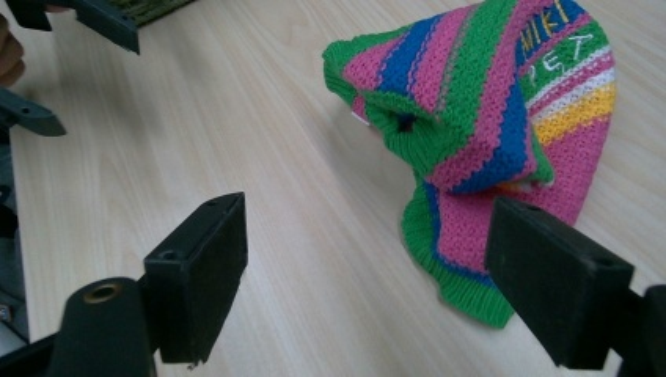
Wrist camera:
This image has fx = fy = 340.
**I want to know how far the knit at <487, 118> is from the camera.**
143 mm

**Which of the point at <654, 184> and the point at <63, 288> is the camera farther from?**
the point at <63, 288>

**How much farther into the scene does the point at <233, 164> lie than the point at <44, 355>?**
178 mm

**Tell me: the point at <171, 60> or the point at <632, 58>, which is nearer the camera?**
the point at <632, 58>

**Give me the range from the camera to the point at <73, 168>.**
259 mm

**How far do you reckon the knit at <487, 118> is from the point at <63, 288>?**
267 mm

